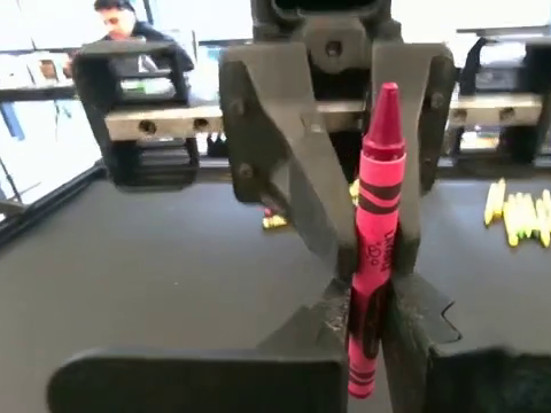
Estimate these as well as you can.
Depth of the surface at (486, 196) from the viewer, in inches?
17.6 inches
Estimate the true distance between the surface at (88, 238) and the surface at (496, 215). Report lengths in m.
0.472 metres
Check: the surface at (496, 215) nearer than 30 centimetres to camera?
no
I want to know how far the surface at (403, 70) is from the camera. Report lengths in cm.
11.8 centimetres
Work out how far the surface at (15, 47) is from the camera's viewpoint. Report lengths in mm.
3030 millimetres
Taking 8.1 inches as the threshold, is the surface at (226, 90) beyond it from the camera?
no
